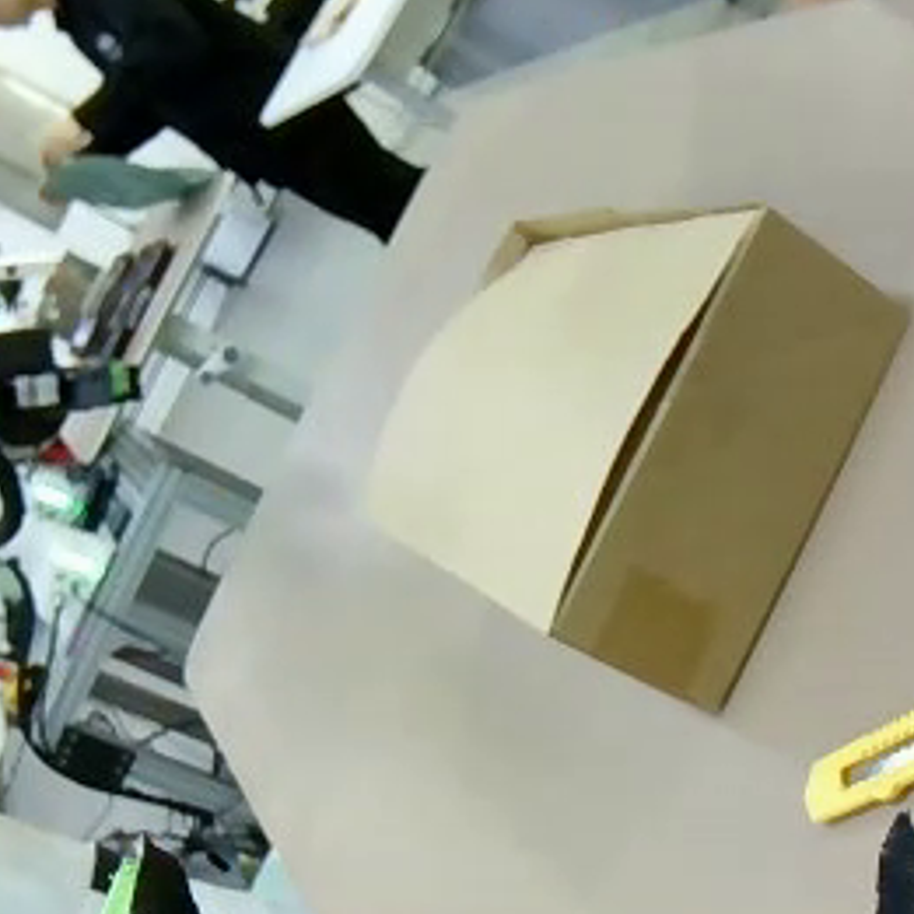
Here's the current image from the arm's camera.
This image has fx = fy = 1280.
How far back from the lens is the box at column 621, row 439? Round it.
Close to 47 centimetres.
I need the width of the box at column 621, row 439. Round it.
18 centimetres wide.
